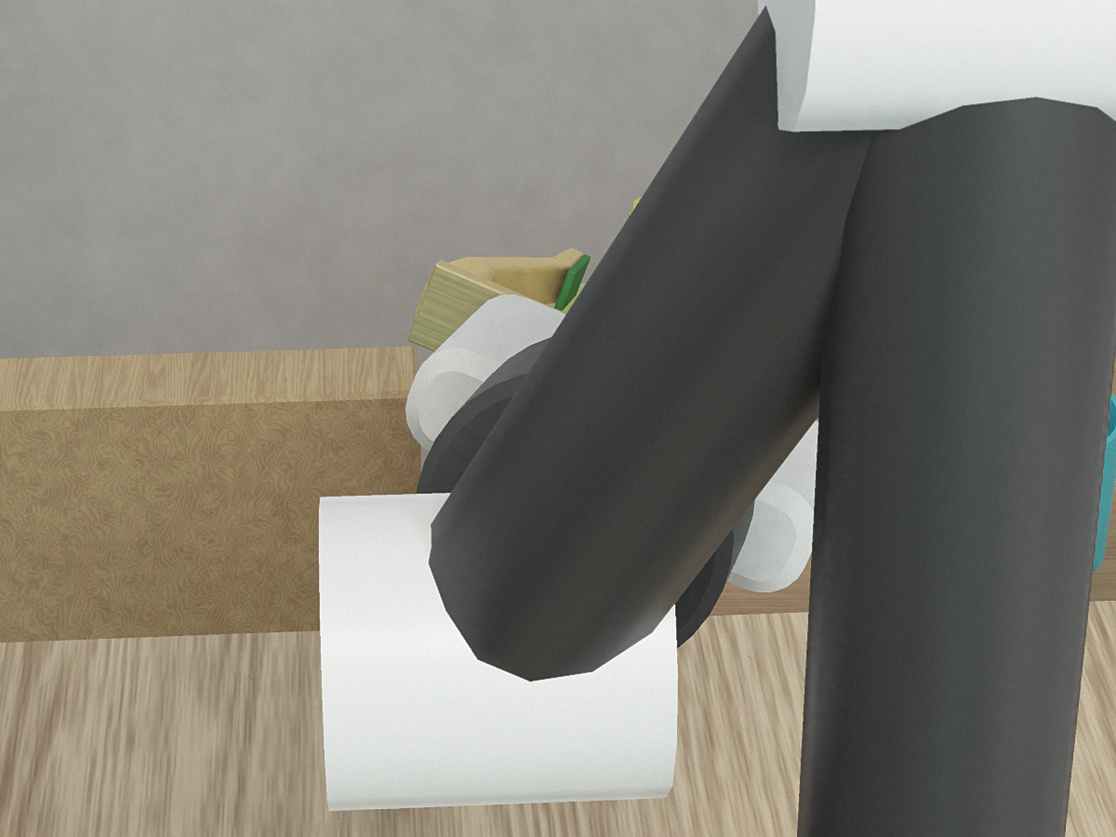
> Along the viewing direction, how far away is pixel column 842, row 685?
41.6 cm.
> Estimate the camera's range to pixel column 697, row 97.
258.9 cm.
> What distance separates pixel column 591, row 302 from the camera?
42.6 cm.
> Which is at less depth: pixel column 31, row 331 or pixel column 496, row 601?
Pixel column 496, row 601.
